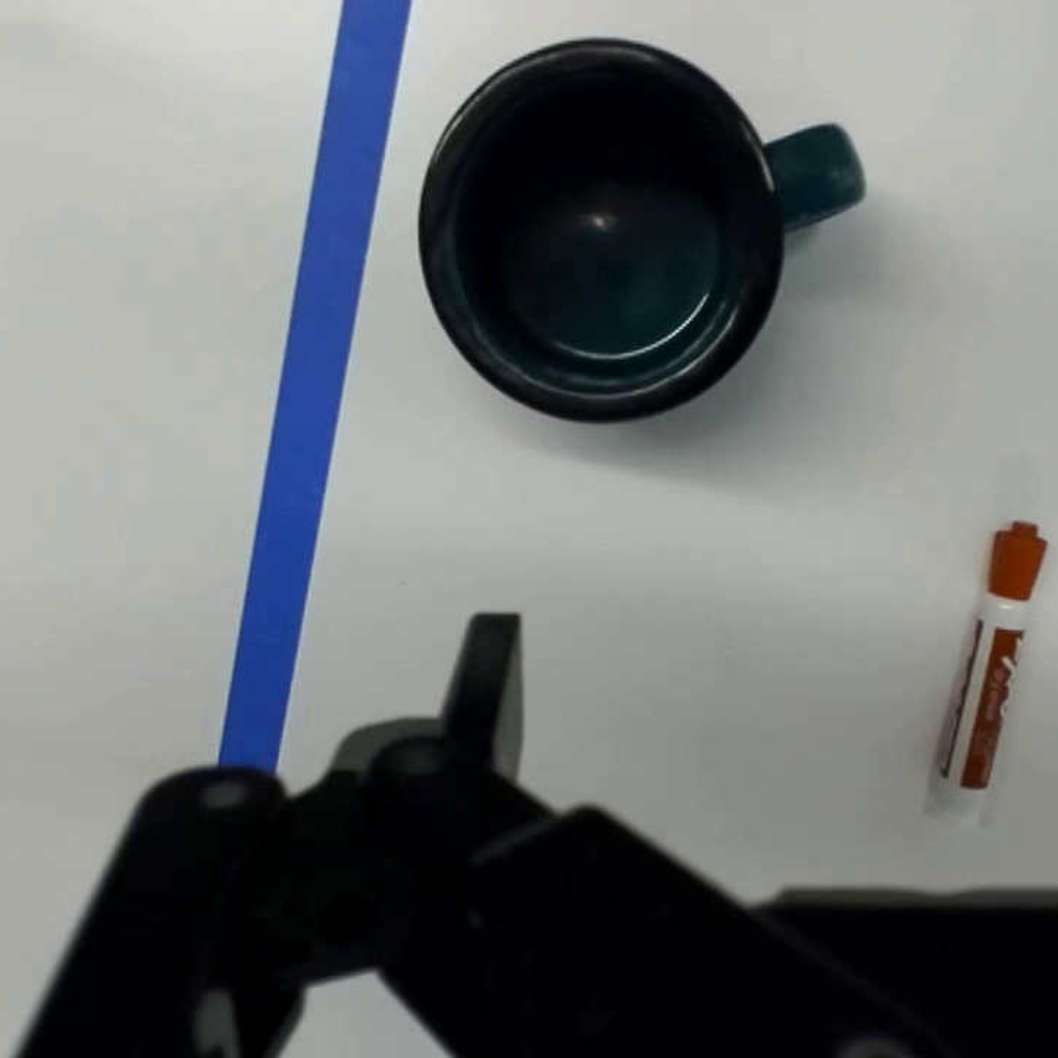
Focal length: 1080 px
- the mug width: 10 centimeters.
